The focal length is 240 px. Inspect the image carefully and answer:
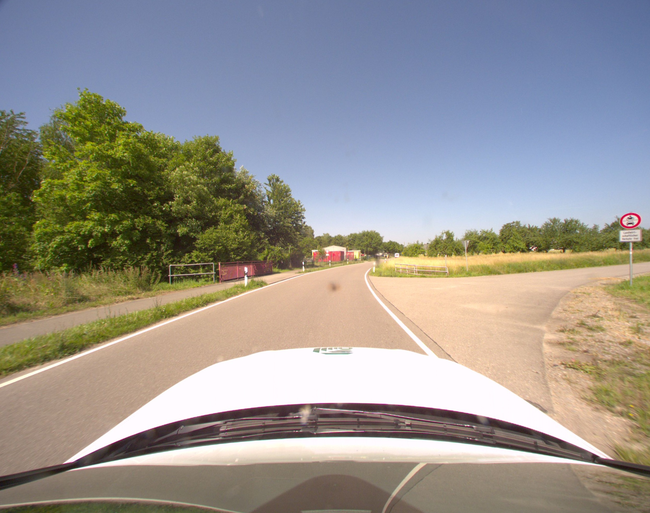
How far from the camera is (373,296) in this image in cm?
931

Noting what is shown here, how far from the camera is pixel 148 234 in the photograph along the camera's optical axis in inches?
621

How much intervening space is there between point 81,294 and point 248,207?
21199mm

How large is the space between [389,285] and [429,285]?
2.01m

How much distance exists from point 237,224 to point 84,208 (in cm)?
1018

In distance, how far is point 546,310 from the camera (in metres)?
6.34

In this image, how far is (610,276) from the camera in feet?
46.5

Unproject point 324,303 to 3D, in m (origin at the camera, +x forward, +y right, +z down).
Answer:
(7.94, -0.18, 1.55)

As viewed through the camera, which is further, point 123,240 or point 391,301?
point 123,240

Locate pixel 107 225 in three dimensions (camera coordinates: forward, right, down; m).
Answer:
(14.20, -12.99, -1.71)

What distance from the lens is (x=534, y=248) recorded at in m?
61.9

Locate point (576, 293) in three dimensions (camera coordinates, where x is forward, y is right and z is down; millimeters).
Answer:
(8790, 8923, 1363)

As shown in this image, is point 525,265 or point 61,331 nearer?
point 61,331

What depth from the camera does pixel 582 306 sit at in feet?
21.8

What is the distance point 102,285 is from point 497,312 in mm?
13693

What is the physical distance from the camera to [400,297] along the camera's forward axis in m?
9.03

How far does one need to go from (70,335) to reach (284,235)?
30.2 meters

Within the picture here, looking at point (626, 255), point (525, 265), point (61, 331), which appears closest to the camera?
point (61, 331)

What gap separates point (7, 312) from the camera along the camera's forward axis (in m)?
6.51

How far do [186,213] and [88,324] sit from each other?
49.7ft

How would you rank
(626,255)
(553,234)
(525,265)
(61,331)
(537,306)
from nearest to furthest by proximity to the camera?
1. (61,331)
2. (537,306)
3. (525,265)
4. (626,255)
5. (553,234)

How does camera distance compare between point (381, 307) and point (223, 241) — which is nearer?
point (381, 307)

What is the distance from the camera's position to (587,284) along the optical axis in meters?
11.1
